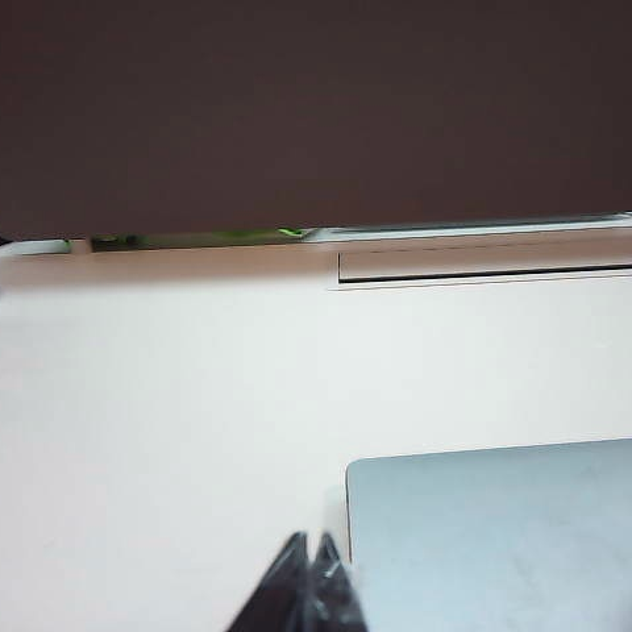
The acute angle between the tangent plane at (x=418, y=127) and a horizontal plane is 86°.
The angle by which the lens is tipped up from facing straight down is 64°.
